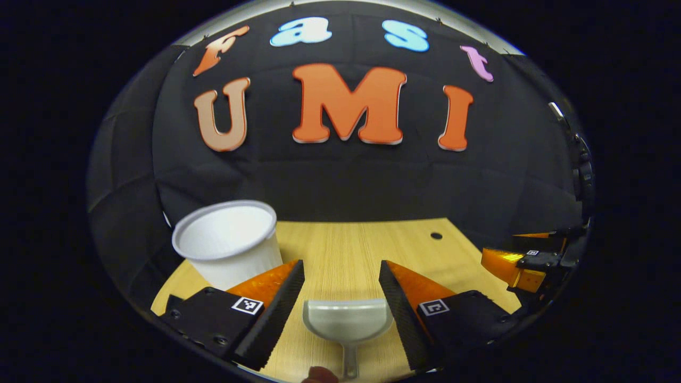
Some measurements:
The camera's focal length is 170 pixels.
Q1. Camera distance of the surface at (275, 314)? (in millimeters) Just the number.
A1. 59

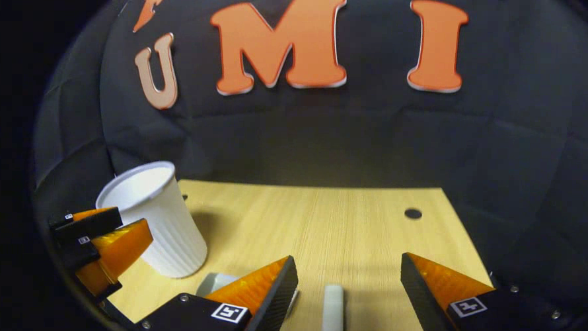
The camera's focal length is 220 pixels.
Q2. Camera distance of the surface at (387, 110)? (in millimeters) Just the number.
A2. 443

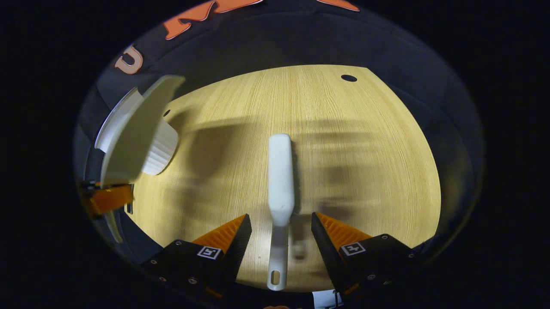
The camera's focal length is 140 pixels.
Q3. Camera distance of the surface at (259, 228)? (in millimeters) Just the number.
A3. 150

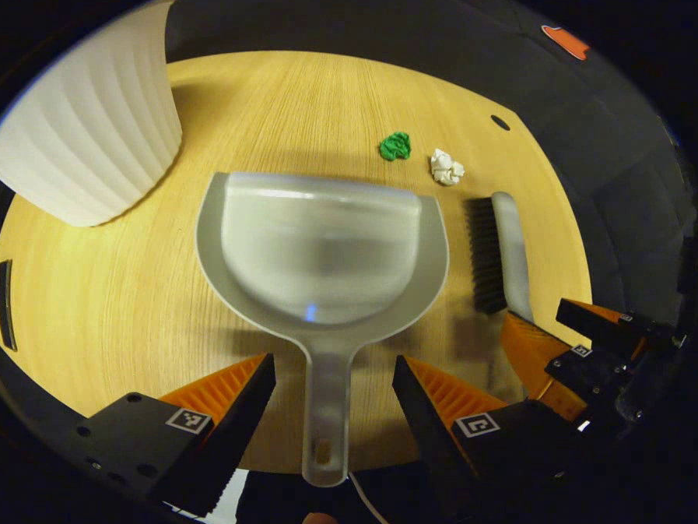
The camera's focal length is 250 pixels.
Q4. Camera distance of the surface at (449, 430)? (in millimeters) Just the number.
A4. 72

